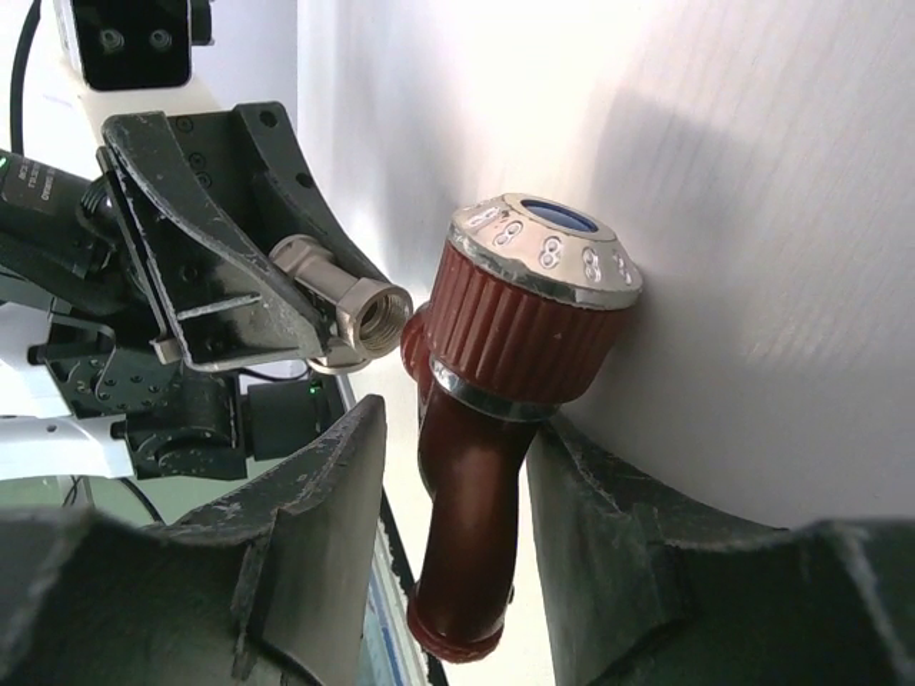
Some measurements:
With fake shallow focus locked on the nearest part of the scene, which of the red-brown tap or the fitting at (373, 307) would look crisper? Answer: The red-brown tap
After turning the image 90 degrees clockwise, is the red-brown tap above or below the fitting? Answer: Below
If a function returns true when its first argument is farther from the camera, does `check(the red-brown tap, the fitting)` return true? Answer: No
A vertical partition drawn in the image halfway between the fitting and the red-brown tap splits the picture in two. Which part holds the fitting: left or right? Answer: Left
